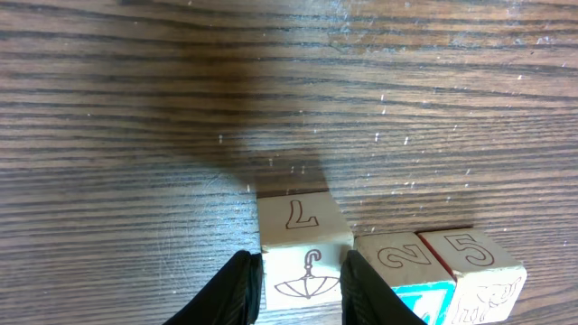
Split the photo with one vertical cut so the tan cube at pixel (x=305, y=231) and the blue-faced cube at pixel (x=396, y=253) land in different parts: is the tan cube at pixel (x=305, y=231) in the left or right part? left
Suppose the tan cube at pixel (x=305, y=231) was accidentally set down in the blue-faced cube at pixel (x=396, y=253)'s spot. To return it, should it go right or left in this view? left
